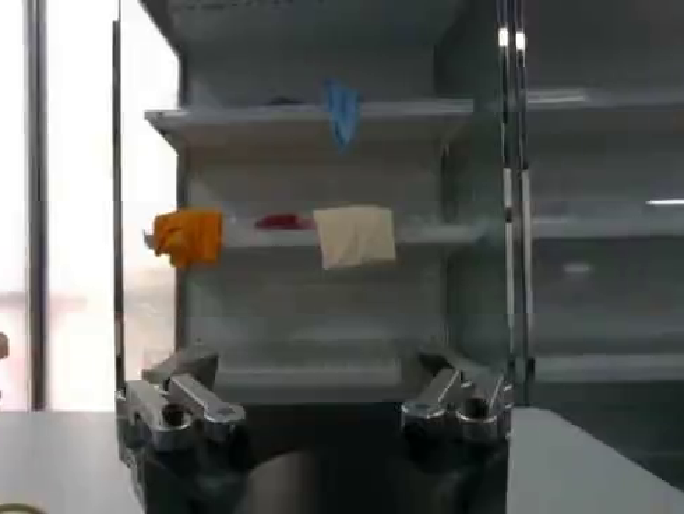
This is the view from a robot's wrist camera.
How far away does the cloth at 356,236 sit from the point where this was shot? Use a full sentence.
The distance from the camera to the cloth at 356,236 is 1.188 metres.
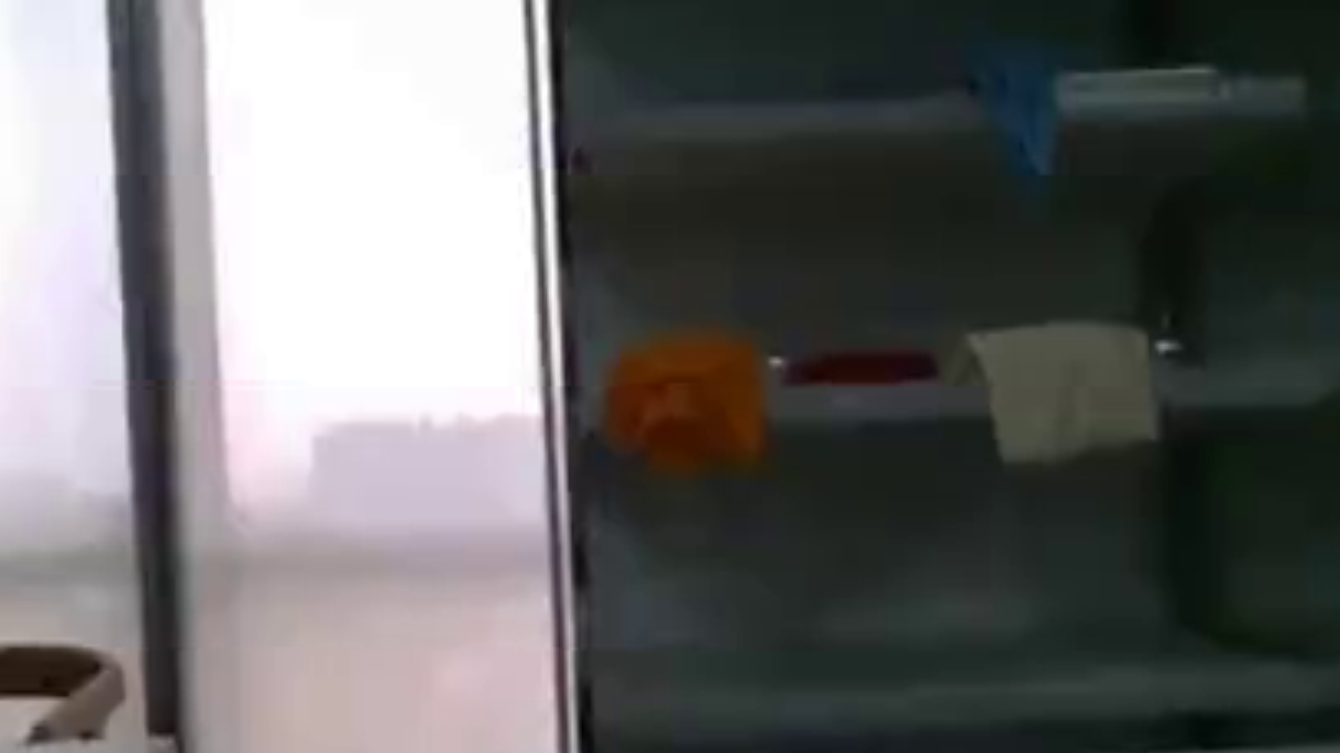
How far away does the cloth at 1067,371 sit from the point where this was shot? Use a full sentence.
The distance from the camera to the cloth at 1067,371 is 1.256 metres.
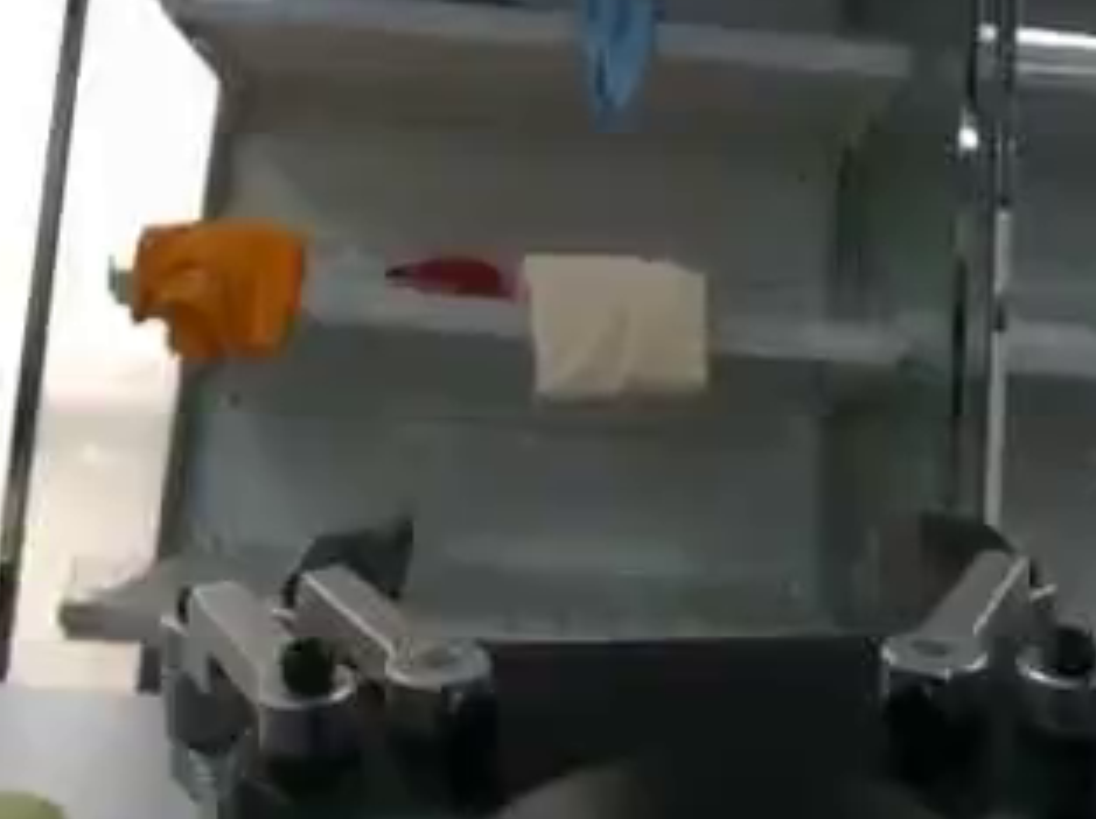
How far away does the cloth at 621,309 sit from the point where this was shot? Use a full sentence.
The distance from the camera to the cloth at 621,309 is 1.279 metres.
